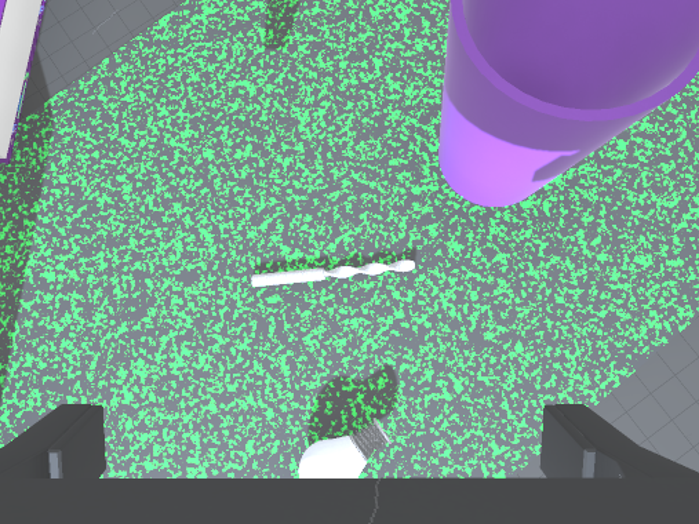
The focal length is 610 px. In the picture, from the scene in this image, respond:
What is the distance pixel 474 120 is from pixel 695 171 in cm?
13.7

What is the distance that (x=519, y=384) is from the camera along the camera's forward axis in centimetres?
24.7

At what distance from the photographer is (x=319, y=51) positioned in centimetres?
27.8

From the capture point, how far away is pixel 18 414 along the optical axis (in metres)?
0.25

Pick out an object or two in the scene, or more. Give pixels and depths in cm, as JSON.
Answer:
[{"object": "bulb", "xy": [342, 454], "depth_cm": 22.5}, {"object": "cup", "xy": [564, 47], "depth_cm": 21.9}]

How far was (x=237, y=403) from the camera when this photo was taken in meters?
0.25

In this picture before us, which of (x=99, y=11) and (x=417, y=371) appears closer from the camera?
(x=417, y=371)

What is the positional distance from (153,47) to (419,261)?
159mm

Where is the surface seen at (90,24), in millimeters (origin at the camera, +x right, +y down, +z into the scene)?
(-123, -113, 284)

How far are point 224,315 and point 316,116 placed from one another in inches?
3.83

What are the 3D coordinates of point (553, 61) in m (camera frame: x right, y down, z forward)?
(0.076, -0.075, 0.228)

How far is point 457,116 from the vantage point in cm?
19.5

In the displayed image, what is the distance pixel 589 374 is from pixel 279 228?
0.14 meters

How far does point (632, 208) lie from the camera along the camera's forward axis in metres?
0.26

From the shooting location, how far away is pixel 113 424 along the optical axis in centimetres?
24.8

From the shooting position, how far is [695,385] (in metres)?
0.25
